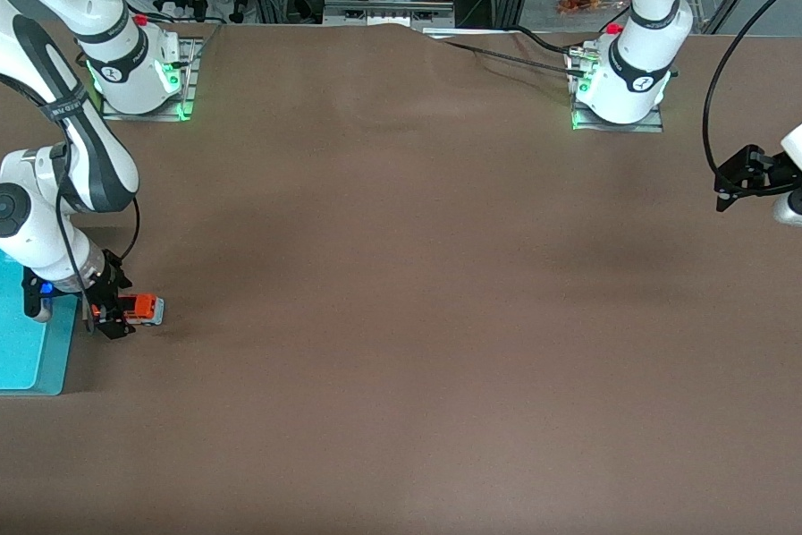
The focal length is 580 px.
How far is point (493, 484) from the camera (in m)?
1.009
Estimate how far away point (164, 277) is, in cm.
113.6
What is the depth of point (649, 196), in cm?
119.1
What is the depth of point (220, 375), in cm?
107.4
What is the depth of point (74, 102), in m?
0.737
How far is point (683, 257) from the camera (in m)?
1.148
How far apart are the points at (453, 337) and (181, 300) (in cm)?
52.6
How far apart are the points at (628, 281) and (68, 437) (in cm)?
108.0
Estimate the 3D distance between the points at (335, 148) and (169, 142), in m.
0.353
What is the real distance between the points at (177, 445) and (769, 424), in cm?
105.7
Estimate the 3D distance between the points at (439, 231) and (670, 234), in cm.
46.0
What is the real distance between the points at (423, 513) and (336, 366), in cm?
30.0
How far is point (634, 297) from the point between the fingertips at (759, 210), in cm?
44.5
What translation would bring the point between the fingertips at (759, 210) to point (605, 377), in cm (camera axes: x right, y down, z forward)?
-3.0, 23.3, 38.1
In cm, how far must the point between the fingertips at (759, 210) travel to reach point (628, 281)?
44.8
